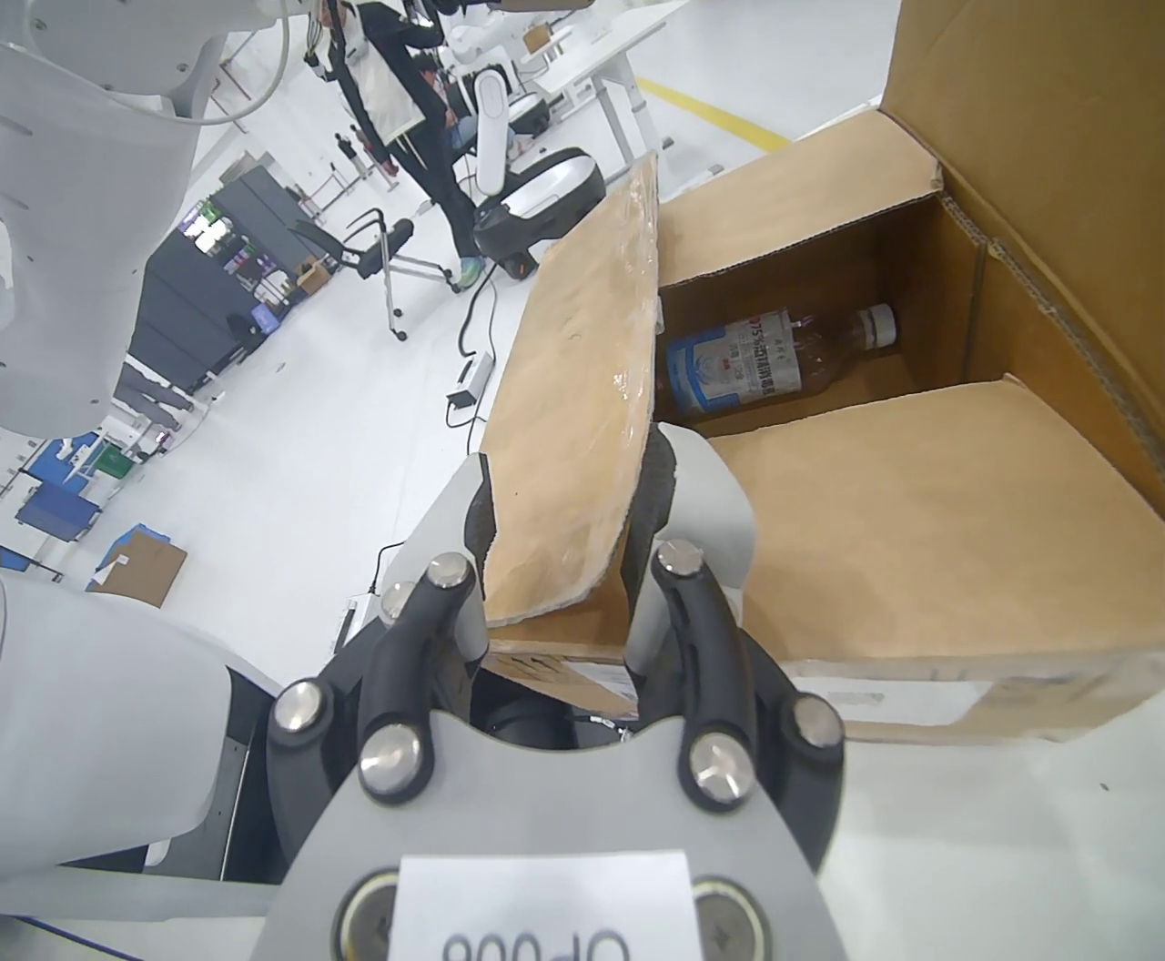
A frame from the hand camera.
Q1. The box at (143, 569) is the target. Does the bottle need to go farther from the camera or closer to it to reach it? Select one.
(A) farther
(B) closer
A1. A

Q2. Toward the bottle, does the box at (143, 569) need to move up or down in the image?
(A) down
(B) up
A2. B

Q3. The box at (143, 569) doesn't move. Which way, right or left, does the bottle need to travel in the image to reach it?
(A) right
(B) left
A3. B

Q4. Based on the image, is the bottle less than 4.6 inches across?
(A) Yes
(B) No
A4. A

